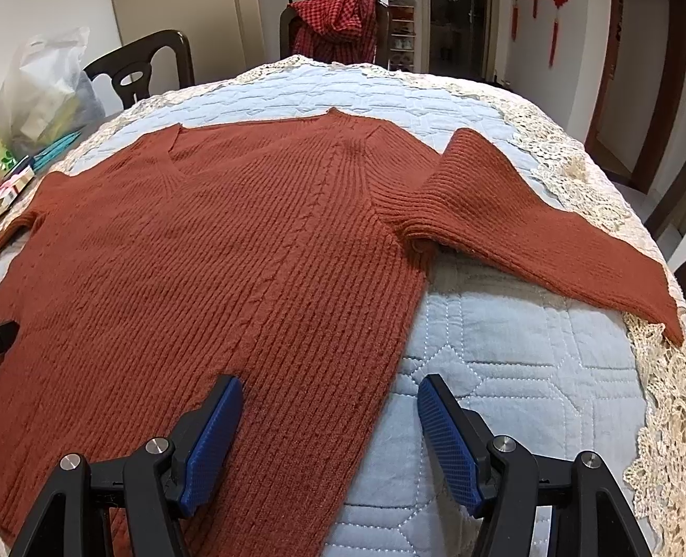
> Pixel (450,82): less than 7.3 inches from camera? Write 1 for yes and 0 for no.
0
> Compute the depth of pixel (514,76) in camera coordinates.
Approximately 87.9 inches
> Depth reading at pixel (181,175)?
Approximately 9.2 inches
> Depth-wise, which is further back, pixel (154,368) or pixel (310,489)?
Pixel (154,368)
> the camera and pixel (169,177) more than 6 inches apart? Write 1 for yes and 0 for no.
1
> the camera and pixel (201,166) more than 6 inches apart? Write 1 for yes and 0 for no.
1
